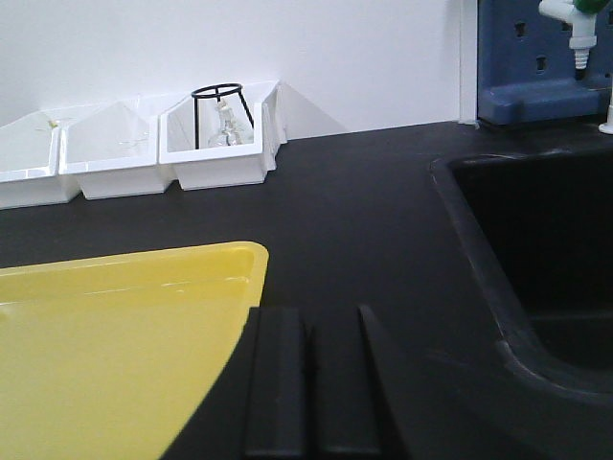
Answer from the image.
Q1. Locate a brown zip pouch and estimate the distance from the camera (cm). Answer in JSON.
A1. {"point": null, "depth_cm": null}

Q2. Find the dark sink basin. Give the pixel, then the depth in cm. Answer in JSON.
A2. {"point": [546, 250], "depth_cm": 70.0}

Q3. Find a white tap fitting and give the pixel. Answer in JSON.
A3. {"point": [575, 24]}

